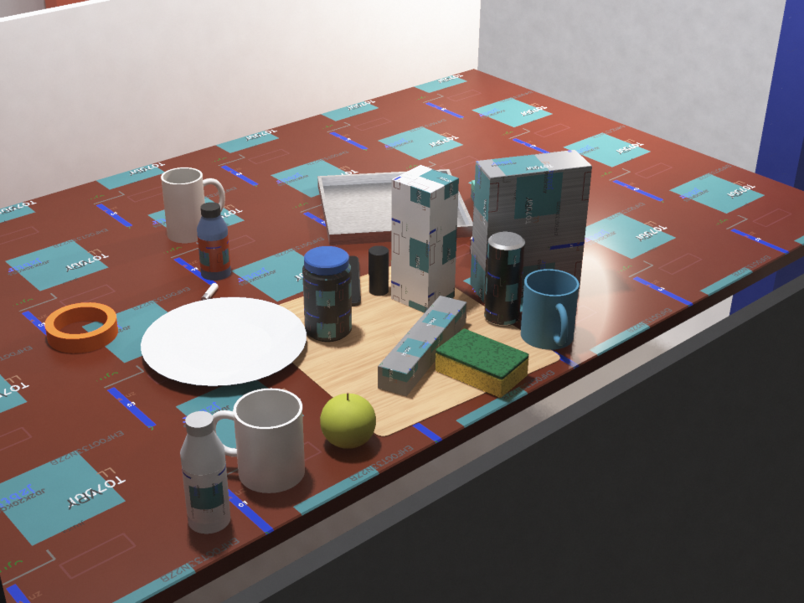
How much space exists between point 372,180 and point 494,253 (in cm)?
53.8

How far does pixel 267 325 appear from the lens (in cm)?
167.6

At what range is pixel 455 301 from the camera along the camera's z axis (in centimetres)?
168.1

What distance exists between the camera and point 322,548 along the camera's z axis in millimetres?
993

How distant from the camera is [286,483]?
53.82 inches

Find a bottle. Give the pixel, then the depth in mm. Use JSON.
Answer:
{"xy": [204, 476], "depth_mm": 1262}

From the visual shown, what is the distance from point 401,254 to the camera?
1704 mm

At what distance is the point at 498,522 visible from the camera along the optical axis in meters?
1.136

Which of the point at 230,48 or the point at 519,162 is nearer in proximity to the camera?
the point at 519,162

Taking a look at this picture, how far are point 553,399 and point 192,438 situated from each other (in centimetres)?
183.9

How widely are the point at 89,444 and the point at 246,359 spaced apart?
0.257 metres

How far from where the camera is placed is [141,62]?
209.2 centimetres

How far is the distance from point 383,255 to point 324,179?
41.5 centimetres

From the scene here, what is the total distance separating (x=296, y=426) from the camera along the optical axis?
134.0cm

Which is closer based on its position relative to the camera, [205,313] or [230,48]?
[205,313]

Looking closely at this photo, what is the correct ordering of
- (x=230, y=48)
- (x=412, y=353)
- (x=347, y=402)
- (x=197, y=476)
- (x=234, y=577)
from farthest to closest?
1. (x=234, y=577)
2. (x=230, y=48)
3. (x=412, y=353)
4. (x=347, y=402)
5. (x=197, y=476)

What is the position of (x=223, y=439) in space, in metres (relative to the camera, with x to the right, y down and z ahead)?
(-0.227, 0.175, 1.456)

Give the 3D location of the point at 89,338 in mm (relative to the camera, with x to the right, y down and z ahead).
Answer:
(-442, 53, 1617)
